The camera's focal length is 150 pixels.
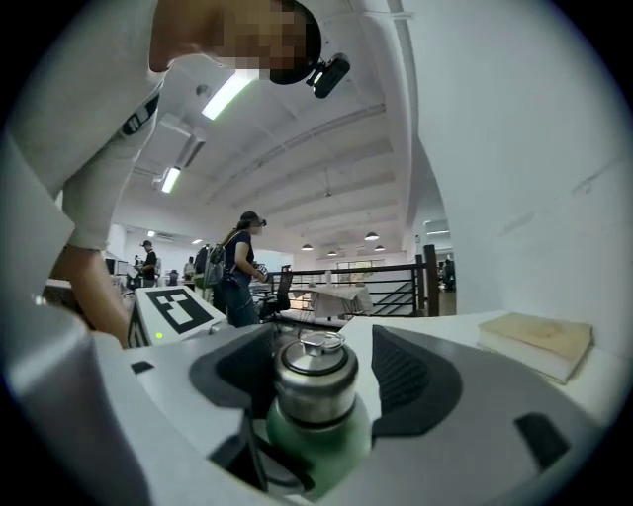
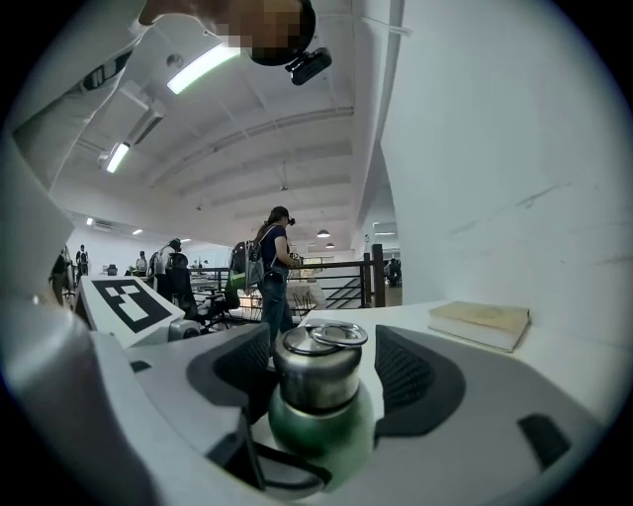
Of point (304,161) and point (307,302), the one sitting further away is point (304,161).
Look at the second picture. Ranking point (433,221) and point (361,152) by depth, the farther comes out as point (361,152).
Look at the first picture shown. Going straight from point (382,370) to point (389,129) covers 3.50 m.
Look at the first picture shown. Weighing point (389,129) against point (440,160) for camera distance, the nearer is point (440,160).
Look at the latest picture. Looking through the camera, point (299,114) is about 1.91 m away.
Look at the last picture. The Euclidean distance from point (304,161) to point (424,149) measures 3.53 m.
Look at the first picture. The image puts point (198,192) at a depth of 3.76 m.
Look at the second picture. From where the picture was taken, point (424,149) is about 0.57 m away.
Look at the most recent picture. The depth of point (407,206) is 0.89 m.
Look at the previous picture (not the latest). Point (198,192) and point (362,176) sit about 5.09 m from each other.
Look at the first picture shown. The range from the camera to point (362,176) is 3.97 m.
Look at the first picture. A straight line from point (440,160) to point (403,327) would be 1.08 m long.
